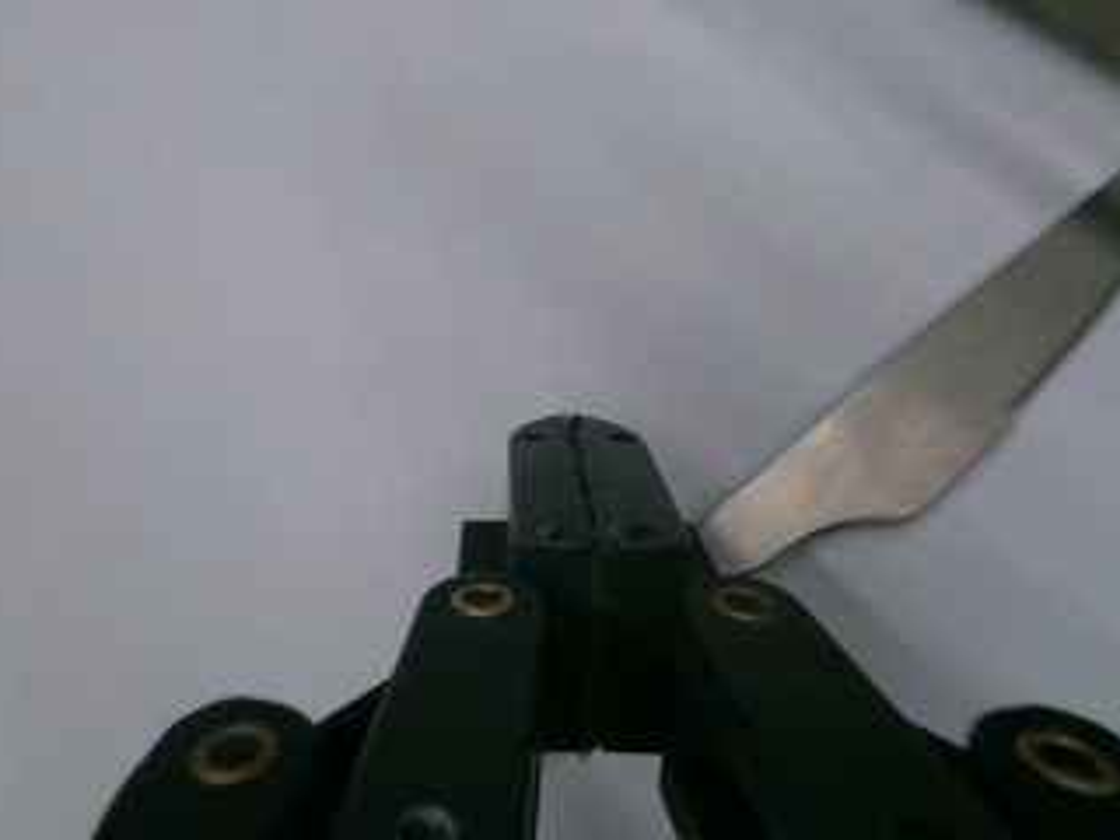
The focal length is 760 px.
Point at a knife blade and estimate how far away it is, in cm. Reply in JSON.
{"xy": [960, 358], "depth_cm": 12.7}
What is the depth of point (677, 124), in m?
0.149
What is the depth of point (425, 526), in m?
0.134
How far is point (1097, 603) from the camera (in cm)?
11.4
